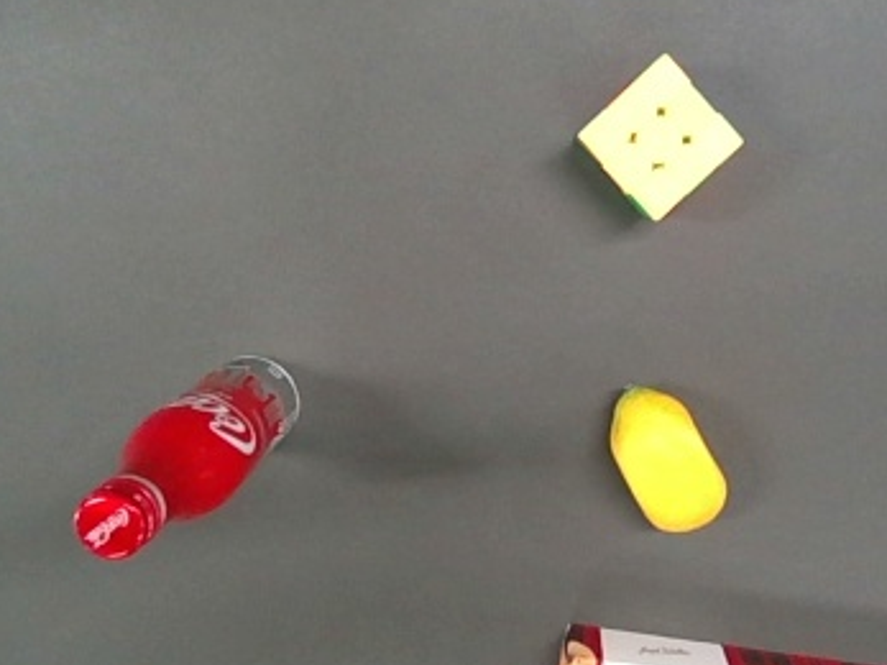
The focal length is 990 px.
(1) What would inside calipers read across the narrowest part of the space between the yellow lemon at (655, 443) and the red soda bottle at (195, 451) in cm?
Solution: 16.6cm.
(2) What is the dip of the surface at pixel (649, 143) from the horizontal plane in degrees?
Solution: 7 deg.
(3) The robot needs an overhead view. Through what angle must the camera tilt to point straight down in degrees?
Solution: 11 deg.
